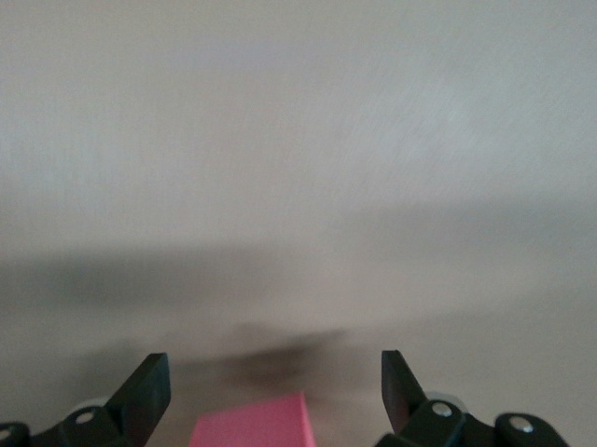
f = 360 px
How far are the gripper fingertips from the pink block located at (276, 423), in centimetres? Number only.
3.7
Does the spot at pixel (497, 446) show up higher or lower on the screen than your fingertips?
lower
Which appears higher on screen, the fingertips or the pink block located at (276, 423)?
the fingertips
